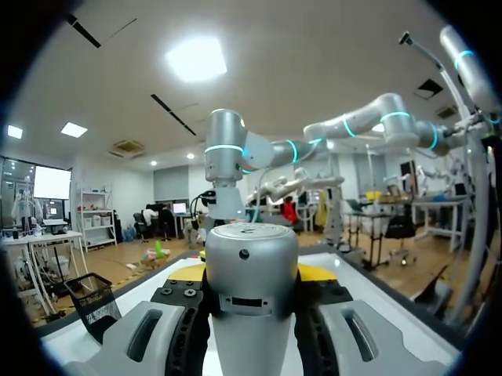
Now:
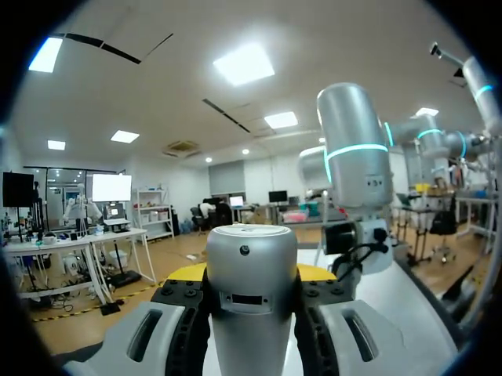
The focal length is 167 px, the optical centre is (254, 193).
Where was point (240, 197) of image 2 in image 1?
[183, 204]
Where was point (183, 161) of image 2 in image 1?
[128, 163]
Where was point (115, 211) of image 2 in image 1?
[54, 211]
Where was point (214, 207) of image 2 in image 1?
[157, 213]
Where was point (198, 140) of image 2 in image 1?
[144, 141]
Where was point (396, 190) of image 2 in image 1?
[346, 197]
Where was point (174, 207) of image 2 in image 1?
[117, 212]
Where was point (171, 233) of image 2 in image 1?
[114, 239]
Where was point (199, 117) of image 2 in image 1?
[146, 114]
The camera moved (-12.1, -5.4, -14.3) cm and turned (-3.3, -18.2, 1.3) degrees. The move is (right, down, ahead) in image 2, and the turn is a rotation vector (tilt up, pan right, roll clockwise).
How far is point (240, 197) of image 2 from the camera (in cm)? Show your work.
Match in image 1: (183, 204)
Lens distortion: too large to triangulate
Estimated depth ≈ 527.1 cm
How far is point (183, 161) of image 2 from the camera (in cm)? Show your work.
Match in image 1: (128, 163)
Lens distortion: too large to triangulate
Estimated depth ≈ 516.3 cm
